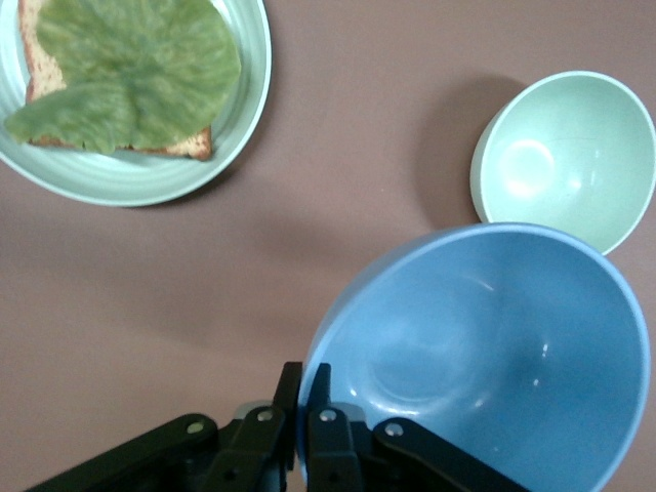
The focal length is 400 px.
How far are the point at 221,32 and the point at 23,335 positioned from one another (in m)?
0.264

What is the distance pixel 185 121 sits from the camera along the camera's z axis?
25.6 cm

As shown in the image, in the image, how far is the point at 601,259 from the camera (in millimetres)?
137

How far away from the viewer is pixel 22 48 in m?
0.256

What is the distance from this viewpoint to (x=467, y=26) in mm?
301

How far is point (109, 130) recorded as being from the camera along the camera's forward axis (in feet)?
0.793

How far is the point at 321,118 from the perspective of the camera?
299mm

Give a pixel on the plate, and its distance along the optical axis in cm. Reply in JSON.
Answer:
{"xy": [251, 92], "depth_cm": 27.1}

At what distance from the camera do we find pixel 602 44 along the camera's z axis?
12.52 inches

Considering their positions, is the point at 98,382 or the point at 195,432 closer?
the point at 195,432

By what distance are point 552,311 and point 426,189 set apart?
0.169 metres

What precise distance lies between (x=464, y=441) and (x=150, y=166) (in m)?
0.263

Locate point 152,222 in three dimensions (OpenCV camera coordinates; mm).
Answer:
(-133, -21, 295)

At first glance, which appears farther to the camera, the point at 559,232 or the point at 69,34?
the point at 69,34

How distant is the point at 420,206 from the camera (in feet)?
1.053

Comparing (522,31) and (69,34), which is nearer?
(69,34)

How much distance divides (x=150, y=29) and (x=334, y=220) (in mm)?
176

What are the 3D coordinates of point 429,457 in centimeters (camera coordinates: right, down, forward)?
(2.5, 5.2, 9.9)
